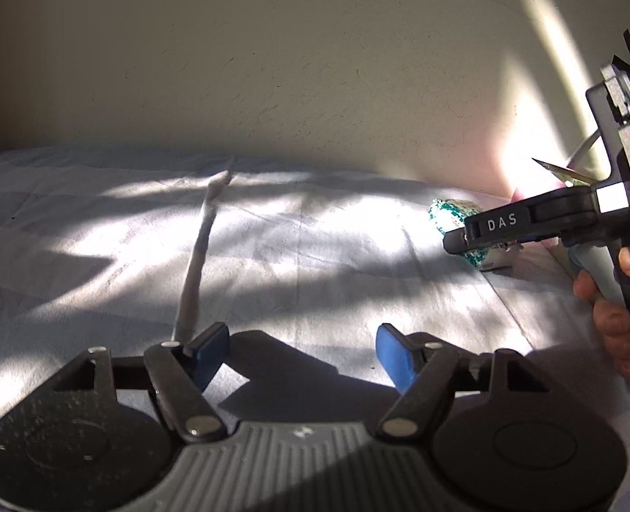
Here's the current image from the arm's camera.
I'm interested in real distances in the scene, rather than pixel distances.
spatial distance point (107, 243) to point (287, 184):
16.6 cm
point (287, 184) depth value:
30.0 cm
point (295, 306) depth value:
18.5 cm
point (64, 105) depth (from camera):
28.2 cm
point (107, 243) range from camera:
19.7 cm
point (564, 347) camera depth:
18.3 cm
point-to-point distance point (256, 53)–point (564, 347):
36.4 cm
